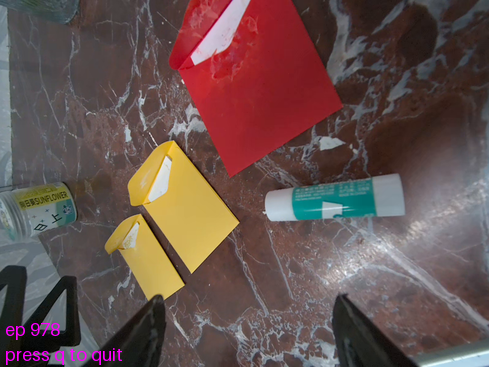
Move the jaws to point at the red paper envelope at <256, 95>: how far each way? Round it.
right by 0.01 m / up by 0.07 m
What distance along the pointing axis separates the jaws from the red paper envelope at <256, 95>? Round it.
0.12 m
